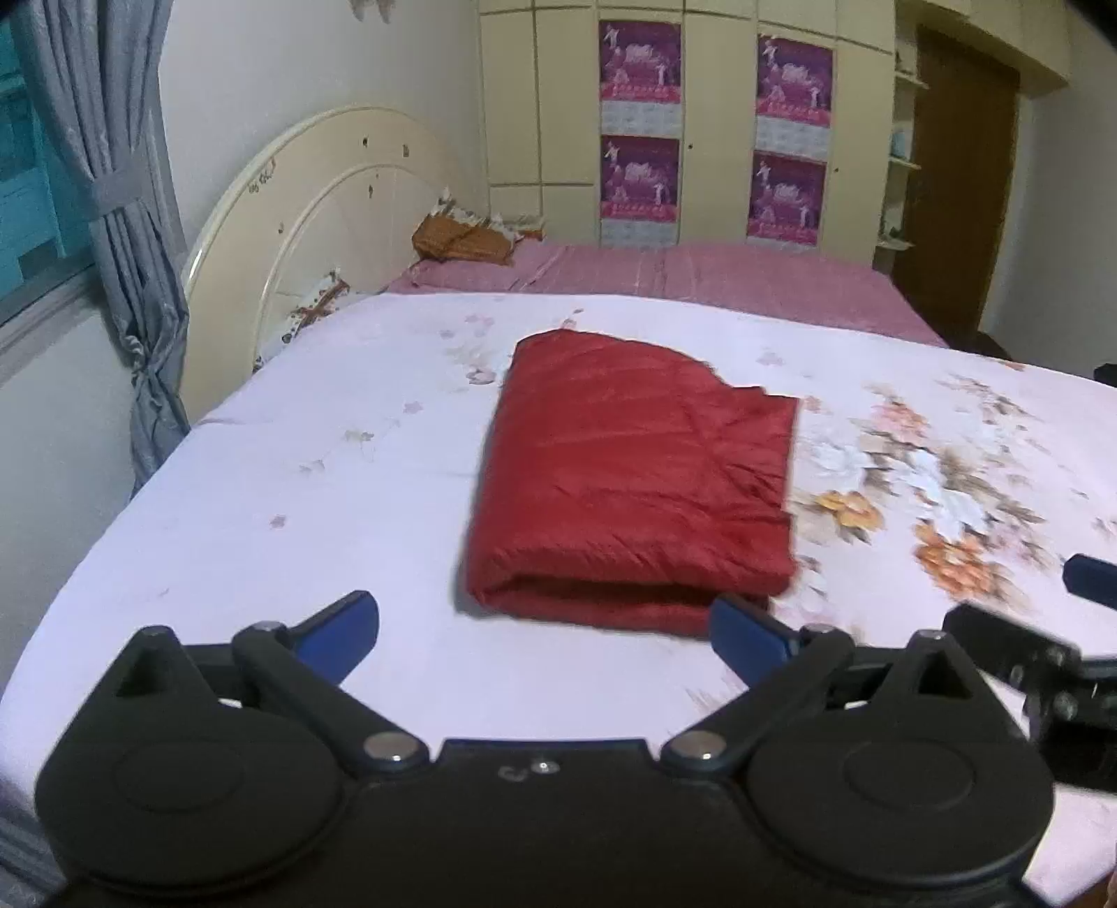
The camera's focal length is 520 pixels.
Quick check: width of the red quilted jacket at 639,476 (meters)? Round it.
The real-world width of the red quilted jacket at 639,476 is close to 0.24 m.

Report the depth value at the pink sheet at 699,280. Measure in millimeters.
The camera sees the pink sheet at 699,280 at a depth of 1604 mm.

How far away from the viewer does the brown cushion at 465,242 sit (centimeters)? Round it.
In this image, the depth of the brown cushion at 465,242 is roughly 174 cm.

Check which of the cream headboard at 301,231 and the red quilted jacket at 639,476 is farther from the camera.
For the cream headboard at 301,231 versus the red quilted jacket at 639,476, the deeper object is the cream headboard.

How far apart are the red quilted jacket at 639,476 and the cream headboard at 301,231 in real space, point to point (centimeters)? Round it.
distance from the red quilted jacket at 639,476 to the cream headboard at 301,231 is roughly 115 cm

